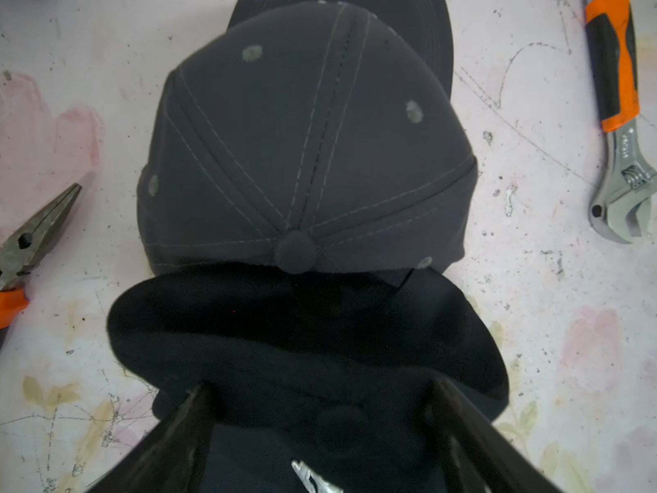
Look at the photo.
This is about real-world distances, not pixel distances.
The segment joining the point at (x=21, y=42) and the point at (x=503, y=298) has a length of 38.3 centimeters.
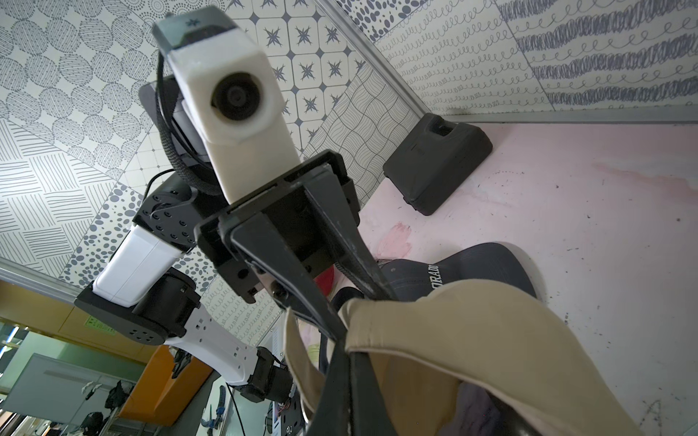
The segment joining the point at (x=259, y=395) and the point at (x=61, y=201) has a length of 67.3 centimeters.
